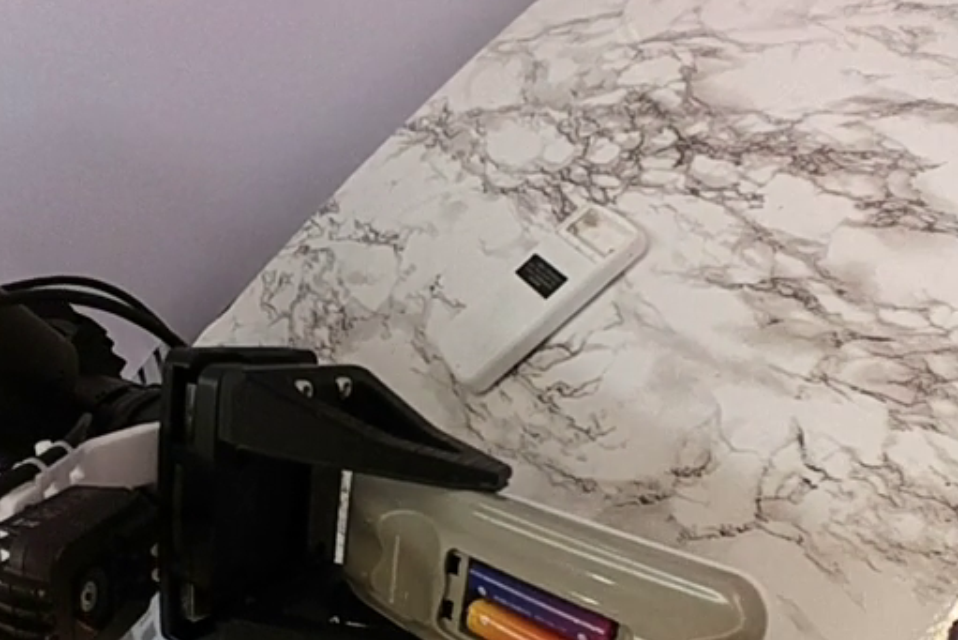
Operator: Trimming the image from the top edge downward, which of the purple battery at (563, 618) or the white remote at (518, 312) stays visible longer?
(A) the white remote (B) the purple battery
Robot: (B) the purple battery
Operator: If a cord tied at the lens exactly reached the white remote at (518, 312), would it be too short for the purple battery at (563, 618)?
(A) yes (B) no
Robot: (B) no
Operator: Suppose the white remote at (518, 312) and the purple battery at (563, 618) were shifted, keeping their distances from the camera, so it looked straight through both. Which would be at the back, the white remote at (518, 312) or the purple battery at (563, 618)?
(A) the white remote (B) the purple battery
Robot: (A) the white remote
